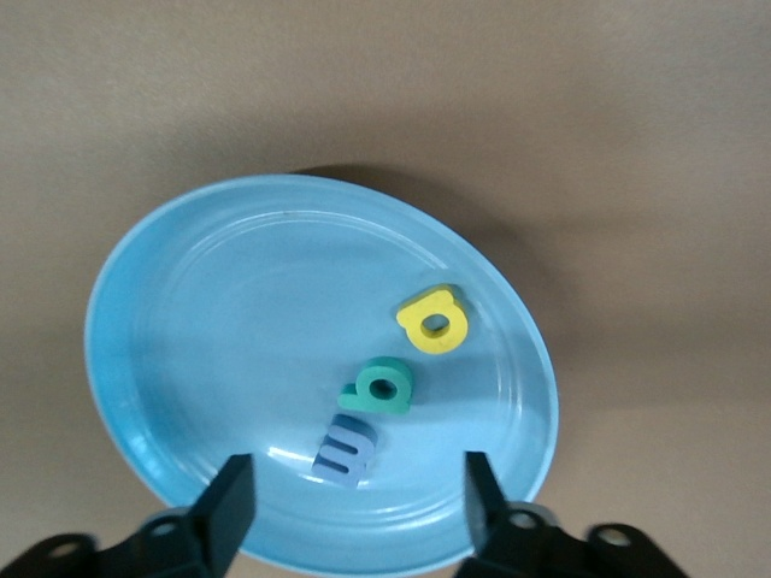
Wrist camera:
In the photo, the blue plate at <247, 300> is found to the left of the gripper.
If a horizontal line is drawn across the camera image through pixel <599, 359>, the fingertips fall below it.
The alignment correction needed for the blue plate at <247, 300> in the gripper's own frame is 5.0 cm left and 5.7 cm up.
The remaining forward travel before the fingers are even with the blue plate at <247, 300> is 3.8 cm.
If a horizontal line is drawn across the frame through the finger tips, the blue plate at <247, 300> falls above it.
